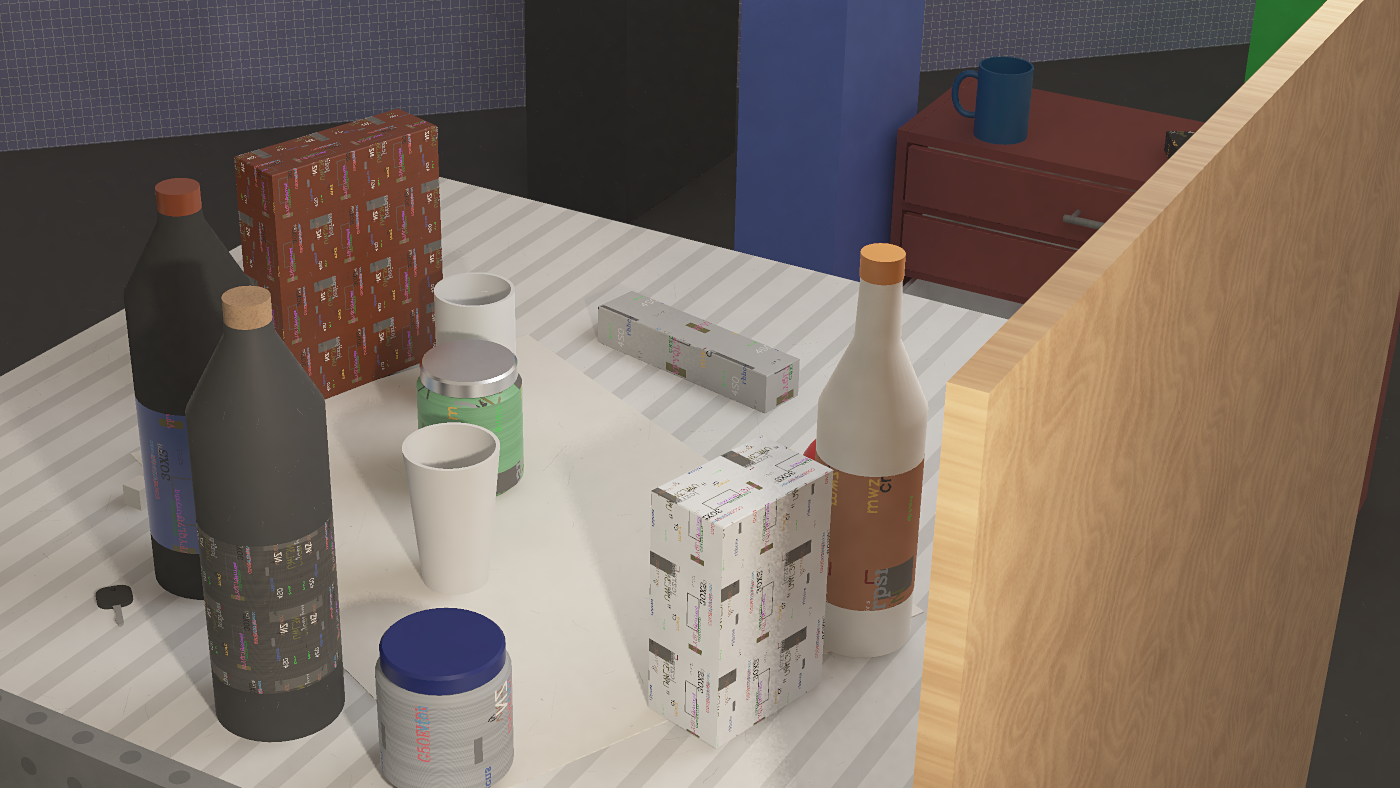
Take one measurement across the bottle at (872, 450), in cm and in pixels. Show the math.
Physical size ≈ 7.4 cm
Edge pixels: (816, 447), (924, 453)
Size in pixels = sqrt((924 - 816)^2 + (453 - 447)^2) = 108 px
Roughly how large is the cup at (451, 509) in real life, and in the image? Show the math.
Physical size ≈ 12.7 cm
Edge pixels: (451, 422), (451, 594)
Size in pixels = 594 - 422 = 172 px
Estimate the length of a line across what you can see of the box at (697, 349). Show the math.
Physical size ≈ 5.6 cm
Edge pixels: (686, 379), (709, 322)
Size in pixels = sqrt((709 - 686)^2 + (379 - 322)^2) = 61 px
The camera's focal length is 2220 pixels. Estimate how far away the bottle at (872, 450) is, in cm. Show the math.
Distance from the camera = focal length * physical size / size in pixels = 2220 * 7.4 / 108 = 152.1 cm
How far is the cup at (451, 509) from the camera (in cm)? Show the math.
Distance from the camera = focal length * physical size / size in pixels = 2220 * 12.7 / 172 = 163.9 cm
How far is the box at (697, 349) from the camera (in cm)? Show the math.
Distance from the camera = focal length * physical size / size in pixels = 2220 * 5.6 / 61 = 203.8 cm
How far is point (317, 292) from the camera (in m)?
1.858
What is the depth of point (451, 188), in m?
2.320
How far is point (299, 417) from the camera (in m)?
1.393
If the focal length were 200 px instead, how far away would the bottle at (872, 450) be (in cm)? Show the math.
Distance from the camera = focal length * physical size / size in pixels = 200 * 7.4 / 108 = 13.7 cm
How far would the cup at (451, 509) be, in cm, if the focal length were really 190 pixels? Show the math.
Distance from the camera = focal length * physical size / size in pixels = 190 * 12.7 / 172 = 14.0 cm
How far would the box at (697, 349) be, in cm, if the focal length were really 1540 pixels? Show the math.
Distance from the camera = focal length * physical size / size in pixels = 1540 * 5.6 / 61 = 141.4 cm
